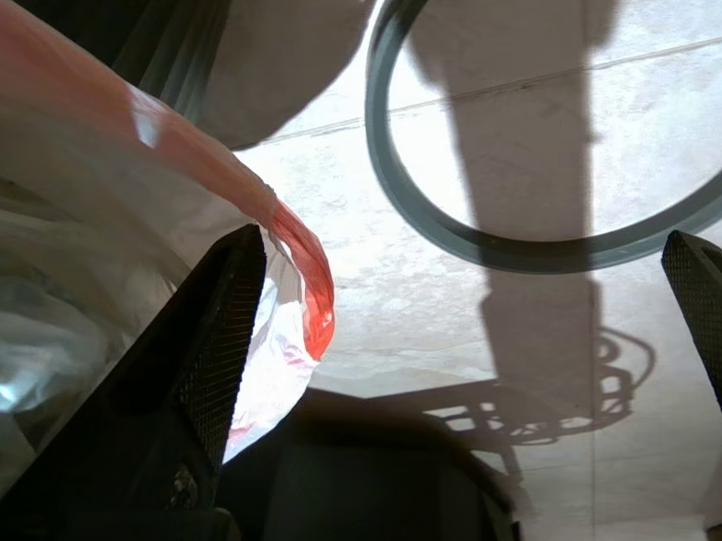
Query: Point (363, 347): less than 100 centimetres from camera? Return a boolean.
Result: True
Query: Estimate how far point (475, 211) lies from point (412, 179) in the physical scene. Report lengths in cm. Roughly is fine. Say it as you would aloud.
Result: Five centimetres
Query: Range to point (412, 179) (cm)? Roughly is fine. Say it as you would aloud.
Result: Thirty-five centimetres
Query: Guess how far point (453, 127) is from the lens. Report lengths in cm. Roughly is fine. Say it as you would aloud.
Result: Thirty-two centimetres
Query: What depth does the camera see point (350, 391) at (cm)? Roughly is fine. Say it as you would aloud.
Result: Fifty-eight centimetres
